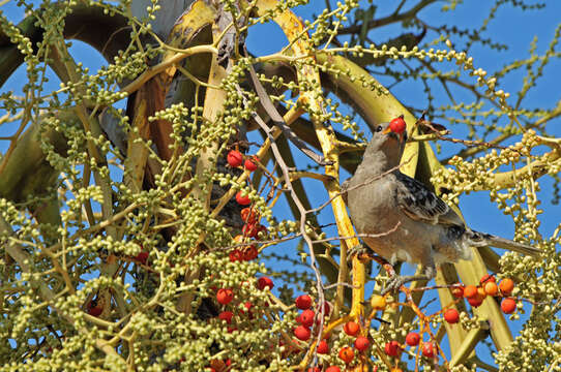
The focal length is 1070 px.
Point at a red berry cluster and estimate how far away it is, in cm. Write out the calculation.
Position in the image: (486, 290)
Edges: (451, 291), (511, 293)
Apparent span = sqrt((511 - 451)^2 + (293 - 291)^2) = 60 px
Real span: about 6.9 cm
Distance from the camera = focal length * real span / apparent span = 1070 * 6.9 / 60 = 123.0 cm
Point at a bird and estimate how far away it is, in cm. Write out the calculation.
Position in the image: (408, 213)
Edges: (358, 165), (455, 260)
Apparent span = sqrt((455 - 358)^2 + (260 - 165)^2) = 136 px
Real span: about 18.7 cm
Distance from the camera = focal length * real span / apparent span = 1070 * 18.7 / 136 = 147.1 cm
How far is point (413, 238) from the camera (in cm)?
147.9
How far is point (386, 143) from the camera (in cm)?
150.7
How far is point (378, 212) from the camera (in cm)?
145.4
